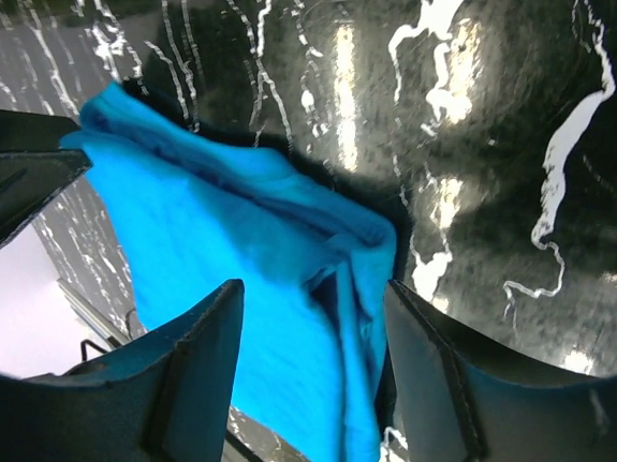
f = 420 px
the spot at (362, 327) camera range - 7 in
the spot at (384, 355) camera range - 8 in
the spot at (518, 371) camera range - 3 in
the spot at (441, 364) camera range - 3 in
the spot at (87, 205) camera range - 17 in
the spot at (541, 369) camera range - 3 in
